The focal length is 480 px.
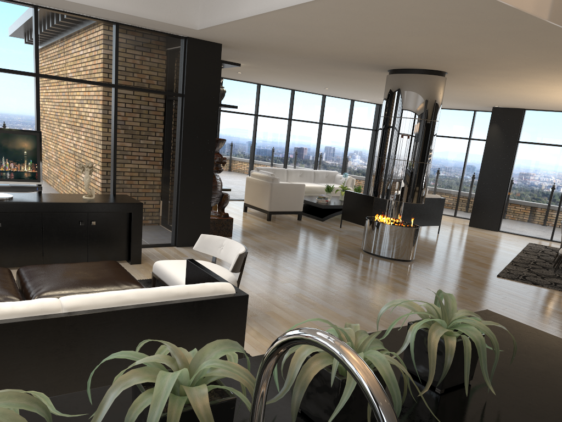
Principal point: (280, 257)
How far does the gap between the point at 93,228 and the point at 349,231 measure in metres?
5.14

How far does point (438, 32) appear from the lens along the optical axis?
4.50 meters

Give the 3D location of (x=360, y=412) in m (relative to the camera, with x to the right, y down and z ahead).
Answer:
(0.18, 0.34, 1.07)

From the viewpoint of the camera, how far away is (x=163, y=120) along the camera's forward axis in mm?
6307

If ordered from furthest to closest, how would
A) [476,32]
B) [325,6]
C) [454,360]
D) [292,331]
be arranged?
[476,32] → [325,6] → [454,360] → [292,331]

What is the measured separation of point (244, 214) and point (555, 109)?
6.75m

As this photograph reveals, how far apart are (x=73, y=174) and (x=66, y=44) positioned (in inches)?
57.2

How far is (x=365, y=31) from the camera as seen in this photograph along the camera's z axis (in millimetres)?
4744

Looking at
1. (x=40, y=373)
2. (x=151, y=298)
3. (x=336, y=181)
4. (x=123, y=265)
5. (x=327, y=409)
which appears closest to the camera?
(x=327, y=409)

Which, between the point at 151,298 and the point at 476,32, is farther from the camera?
the point at 476,32

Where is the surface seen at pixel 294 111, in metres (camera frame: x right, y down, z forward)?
(0.35, -3.64, 12.06)

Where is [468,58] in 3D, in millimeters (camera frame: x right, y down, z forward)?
(2163, -2287, 5575)

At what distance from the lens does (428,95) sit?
673 cm

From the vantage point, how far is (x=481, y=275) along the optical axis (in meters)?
7.01

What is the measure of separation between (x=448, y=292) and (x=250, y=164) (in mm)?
6944

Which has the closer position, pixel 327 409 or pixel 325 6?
pixel 327 409

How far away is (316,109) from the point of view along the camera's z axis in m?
12.4

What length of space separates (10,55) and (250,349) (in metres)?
4.16

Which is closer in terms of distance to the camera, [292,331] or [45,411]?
[292,331]

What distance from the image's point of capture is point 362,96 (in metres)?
11.9

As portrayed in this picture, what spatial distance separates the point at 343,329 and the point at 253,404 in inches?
20.3

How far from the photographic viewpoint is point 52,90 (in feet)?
18.1

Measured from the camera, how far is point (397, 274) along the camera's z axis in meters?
6.59
